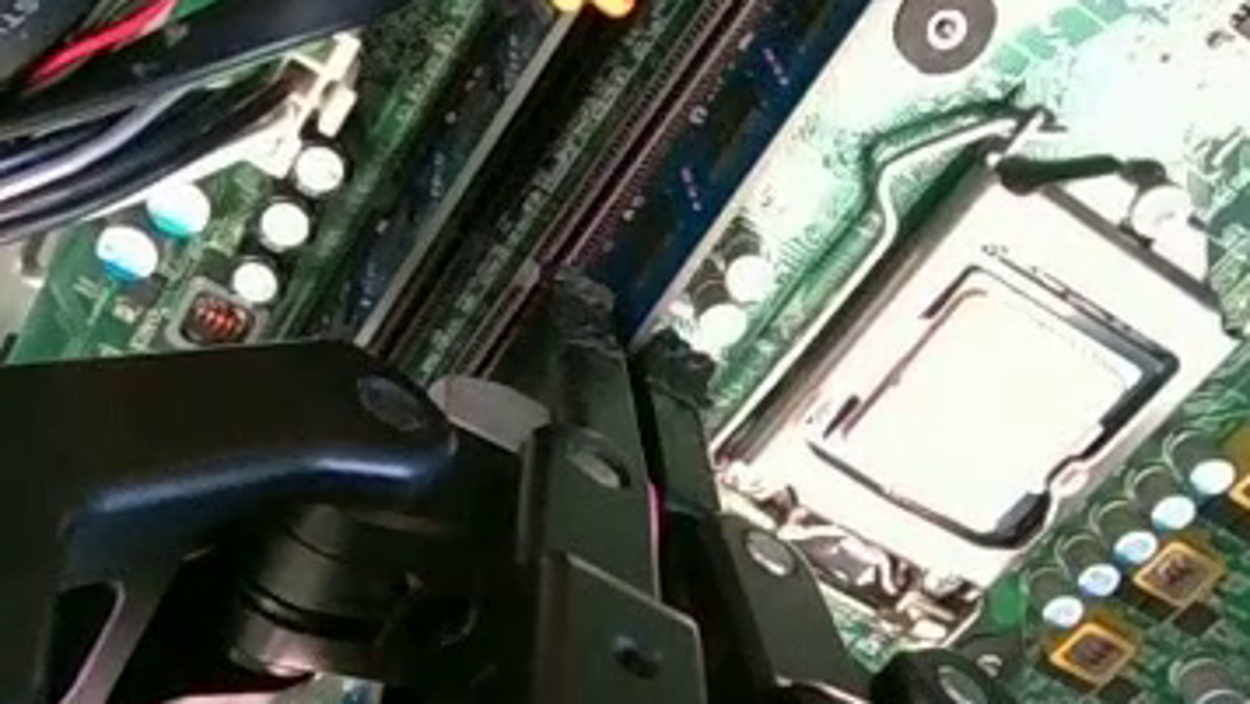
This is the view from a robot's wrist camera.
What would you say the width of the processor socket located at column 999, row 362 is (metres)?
0.055 meters.
